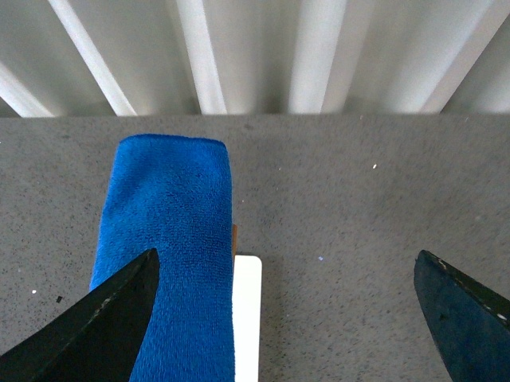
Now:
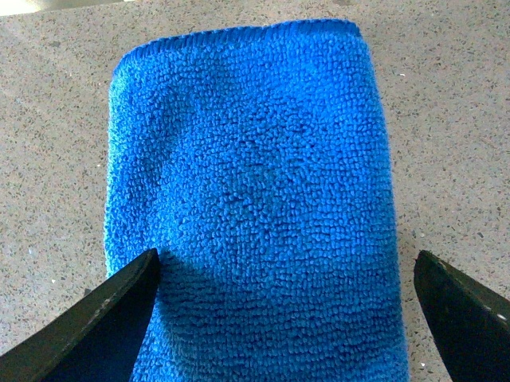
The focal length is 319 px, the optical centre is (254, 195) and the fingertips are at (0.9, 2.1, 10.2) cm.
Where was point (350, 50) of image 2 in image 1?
[219, 150]
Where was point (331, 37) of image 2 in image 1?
[213, 145]
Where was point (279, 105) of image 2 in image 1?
[191, 165]
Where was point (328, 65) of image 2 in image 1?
[211, 154]
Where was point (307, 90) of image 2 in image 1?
[203, 161]
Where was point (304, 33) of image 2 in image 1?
[203, 142]
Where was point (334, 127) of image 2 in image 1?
[211, 176]
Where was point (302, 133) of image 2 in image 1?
[198, 176]
